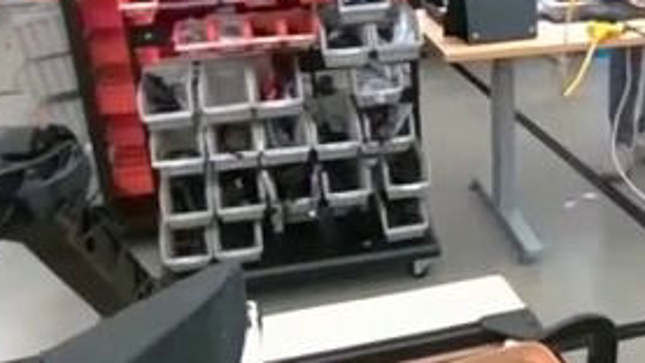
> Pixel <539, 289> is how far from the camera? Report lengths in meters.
Somewhere near 2.424 meters.
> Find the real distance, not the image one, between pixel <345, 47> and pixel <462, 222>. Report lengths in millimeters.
Straight line: 966 millimeters.
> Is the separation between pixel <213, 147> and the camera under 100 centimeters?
no
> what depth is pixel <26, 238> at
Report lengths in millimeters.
Around 470 millimeters.
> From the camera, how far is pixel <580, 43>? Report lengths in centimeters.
Around 226.3 centimeters.
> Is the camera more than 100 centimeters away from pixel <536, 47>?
yes
